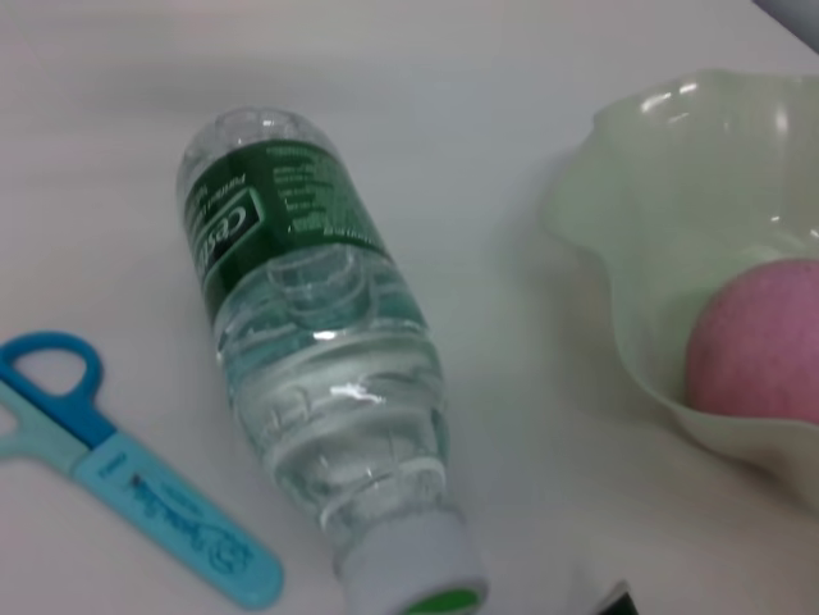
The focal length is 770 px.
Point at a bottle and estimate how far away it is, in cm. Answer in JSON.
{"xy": [328, 358], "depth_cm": 19.6}
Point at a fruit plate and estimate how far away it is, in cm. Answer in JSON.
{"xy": [689, 188], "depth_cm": 30.8}
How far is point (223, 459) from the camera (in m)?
0.233
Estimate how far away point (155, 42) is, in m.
0.410
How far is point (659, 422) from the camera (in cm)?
25.6
